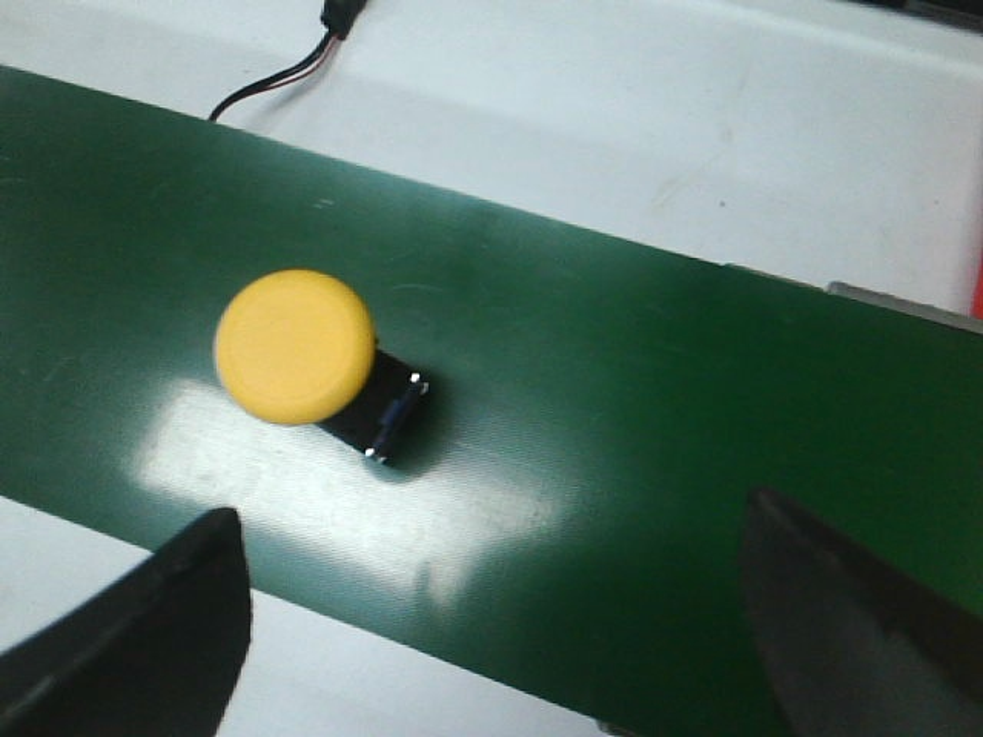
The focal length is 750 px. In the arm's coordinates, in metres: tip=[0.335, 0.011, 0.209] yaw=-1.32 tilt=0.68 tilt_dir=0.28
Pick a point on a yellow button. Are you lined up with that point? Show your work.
Yellow button: pixel (295, 338)
Going straight down, the gripper lands at: (518, 580)
Error right in the image ≈ -0.047 m
Error up in the image ≈ 0.050 m
Image right, in the arm's axes = (cos(yaw), sin(yaw)) = (cos(-1.32), sin(-1.32)) = (0.248, -0.969)
Image up, in the arm's axes = (-sin(yaw), cos(yaw)) = (0.969, 0.248)
Move = error right × image right + error up × image up = -0.047 × (0.248, -0.969) + 0.050 × (0.969, 0.248) = (0.037, 0.058) m
New position = tip + move = (0.335, 0.011) + (0.037, 0.058) = (0.372, 0.069) m
Distance to move = √(0.037² + 0.058²) = 0.069 m
Lined up (within 0.02 m)? 0.069 ≥ 0.02, so no
